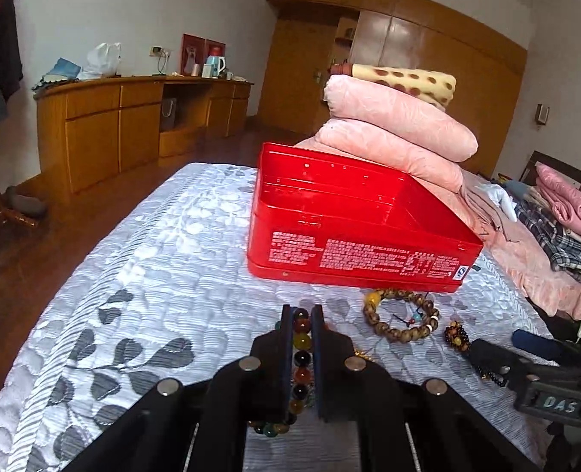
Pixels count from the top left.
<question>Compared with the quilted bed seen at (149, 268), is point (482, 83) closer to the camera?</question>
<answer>No.</answer>
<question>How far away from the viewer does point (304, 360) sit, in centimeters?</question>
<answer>About 10.3 cm from the camera.</answer>
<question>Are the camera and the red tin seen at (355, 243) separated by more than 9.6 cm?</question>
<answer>Yes.</answer>
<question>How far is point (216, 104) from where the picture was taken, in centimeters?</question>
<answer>Its depth is about 213.3 cm.</answer>
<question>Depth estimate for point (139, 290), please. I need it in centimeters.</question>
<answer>About 18.1 cm from the camera.</answer>
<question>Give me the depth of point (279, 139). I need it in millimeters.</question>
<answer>About 3103 mm.</answer>
